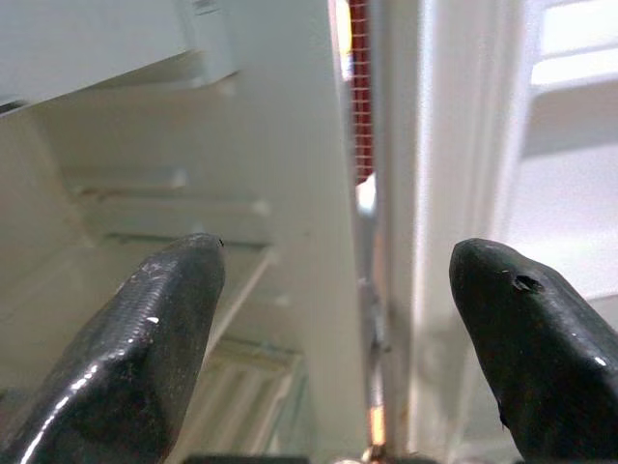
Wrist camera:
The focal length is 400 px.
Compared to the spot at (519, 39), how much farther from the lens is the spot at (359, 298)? Estimated 0.226 meters.
